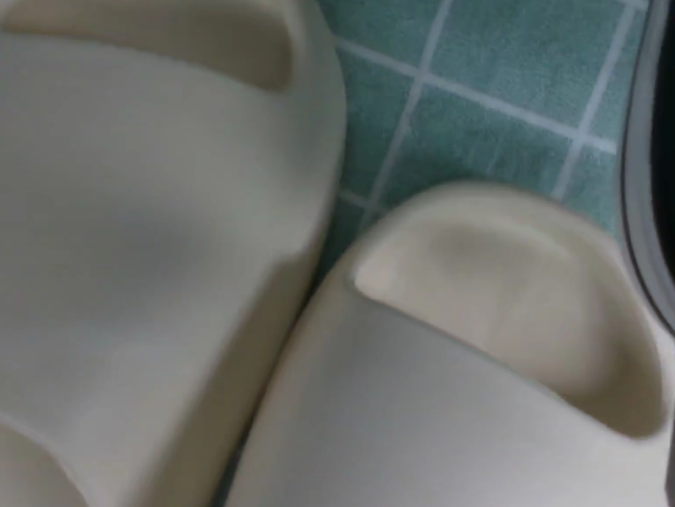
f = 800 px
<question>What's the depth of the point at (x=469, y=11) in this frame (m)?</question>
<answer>0.223 m, roughly.</answer>
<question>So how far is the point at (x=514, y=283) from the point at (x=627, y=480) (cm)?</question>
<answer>Roughly 5.7 cm.</answer>
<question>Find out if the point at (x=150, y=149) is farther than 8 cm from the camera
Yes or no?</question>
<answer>Yes</answer>
